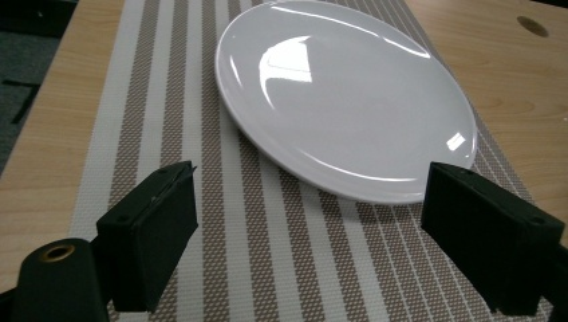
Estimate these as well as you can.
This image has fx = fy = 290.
Of the spot at (369,263) and the spot at (59,305), which sits deeper in the scene? Reply in plain English.
My answer is the spot at (369,263).

Of the spot at (204,305) and the spot at (320,70), which sits deeper in the scene? Reply in plain English.
My answer is the spot at (320,70).

Of the spot at (107,226) and the spot at (245,35), which sits deeper in the scene? Reply in plain English.
My answer is the spot at (245,35).

How far away does the spot at (473,101) sit from the point where this was shot? Reply in plain English.
The depth is 27.4 cm.

For the log: distance between the spot at (473,101) and the spot at (204,305)? Reply in plain English.
I'd say 28.6 cm.

What's the as-the-crow-flies distance from the spot at (59,305) to the spot at (369,263)? Reply in plain English.
The distance is about 14.4 cm.

How far is the spot at (245,35) from the spot at (107,226)? Reply in plain English.
Just about 19.8 cm.

